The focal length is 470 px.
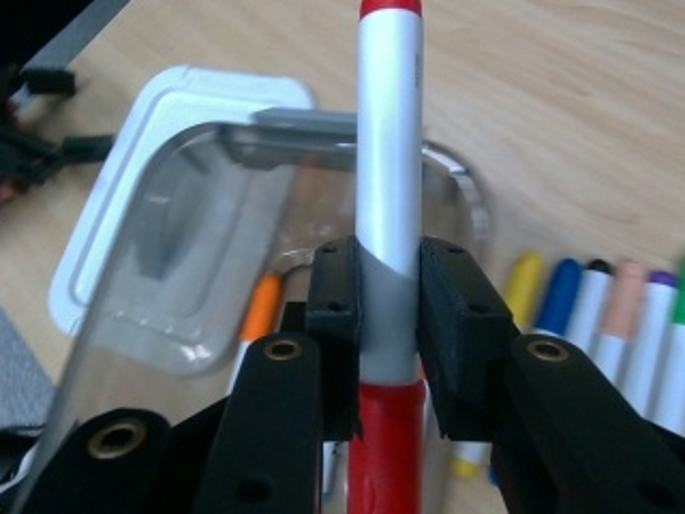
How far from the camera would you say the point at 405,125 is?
10.1cm

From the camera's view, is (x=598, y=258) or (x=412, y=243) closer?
(x=412, y=243)

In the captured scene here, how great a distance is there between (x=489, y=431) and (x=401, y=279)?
35 millimetres

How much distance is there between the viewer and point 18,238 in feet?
1.32

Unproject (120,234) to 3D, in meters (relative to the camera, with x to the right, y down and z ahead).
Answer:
(-0.105, -0.011, 0.219)

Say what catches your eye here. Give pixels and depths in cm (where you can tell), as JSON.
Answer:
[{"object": "red-capped white marker", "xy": [388, 161], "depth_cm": 10.0}, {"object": "clear plastic box", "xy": [210, 215]}]

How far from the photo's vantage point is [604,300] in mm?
265

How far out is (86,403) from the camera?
0.676 ft

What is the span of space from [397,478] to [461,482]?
0.650 feet

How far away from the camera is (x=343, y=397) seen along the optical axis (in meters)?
0.08

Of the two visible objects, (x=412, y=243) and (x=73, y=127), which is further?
(x=73, y=127)

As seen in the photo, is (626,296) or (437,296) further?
(626,296)

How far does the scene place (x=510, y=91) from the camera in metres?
0.33

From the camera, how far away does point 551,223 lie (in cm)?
29.7

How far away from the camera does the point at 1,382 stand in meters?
1.11

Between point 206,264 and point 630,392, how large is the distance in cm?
27.8

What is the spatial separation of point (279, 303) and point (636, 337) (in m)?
0.21

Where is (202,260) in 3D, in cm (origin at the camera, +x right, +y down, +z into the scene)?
(-10.3, 0.2, 34.1)
